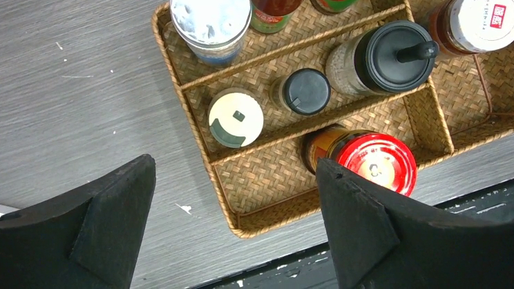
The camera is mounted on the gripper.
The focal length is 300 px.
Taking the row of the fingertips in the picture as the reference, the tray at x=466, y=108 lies above it.
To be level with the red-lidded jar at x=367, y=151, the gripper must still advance 5 cm.
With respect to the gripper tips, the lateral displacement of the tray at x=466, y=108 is 29 cm right.
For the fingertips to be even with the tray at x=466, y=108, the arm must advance 17 cm.
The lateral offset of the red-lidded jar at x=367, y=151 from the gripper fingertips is 10 cm right.
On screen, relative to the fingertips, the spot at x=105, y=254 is lower.
